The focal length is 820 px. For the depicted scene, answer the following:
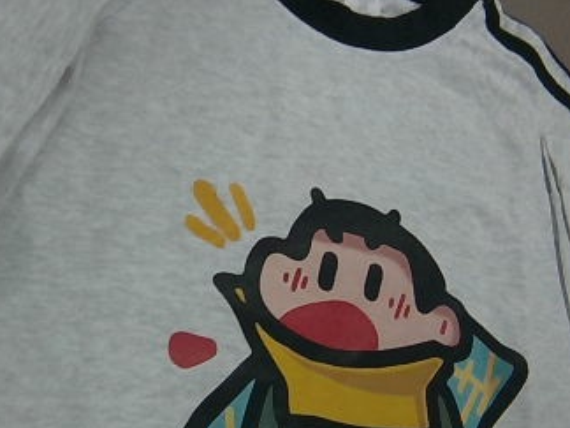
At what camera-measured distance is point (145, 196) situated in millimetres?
352

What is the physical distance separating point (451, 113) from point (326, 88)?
85mm

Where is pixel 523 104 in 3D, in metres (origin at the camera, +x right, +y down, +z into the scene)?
(0.138, -0.063, 0.498)

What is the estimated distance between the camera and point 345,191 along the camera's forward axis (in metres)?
0.41

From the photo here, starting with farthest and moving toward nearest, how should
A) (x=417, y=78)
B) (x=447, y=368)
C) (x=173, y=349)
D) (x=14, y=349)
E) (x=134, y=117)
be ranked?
1. (x=417, y=78)
2. (x=447, y=368)
3. (x=134, y=117)
4. (x=173, y=349)
5. (x=14, y=349)

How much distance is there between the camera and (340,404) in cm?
38.1

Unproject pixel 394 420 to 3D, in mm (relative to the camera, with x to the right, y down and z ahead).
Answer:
(53, 99, 398)

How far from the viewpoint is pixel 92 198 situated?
339 mm

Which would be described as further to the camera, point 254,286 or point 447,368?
point 447,368

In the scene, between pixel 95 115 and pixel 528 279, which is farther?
pixel 528 279

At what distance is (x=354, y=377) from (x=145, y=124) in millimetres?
153

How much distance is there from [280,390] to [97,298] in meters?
0.10

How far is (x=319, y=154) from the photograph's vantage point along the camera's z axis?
1.333 feet

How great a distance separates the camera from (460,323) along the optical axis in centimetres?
43.5

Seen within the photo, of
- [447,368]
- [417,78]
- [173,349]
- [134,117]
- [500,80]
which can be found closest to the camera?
[173,349]

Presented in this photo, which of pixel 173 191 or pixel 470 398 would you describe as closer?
pixel 173 191

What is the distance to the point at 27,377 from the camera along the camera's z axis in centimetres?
30.1

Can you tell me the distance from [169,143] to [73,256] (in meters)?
0.07

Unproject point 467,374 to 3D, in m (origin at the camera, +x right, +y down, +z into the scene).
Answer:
(0.093, 0.083, 0.430)

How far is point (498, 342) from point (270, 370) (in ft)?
0.47

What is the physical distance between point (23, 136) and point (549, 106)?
12.77 inches

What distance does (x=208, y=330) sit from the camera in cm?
35.0

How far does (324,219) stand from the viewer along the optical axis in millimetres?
396
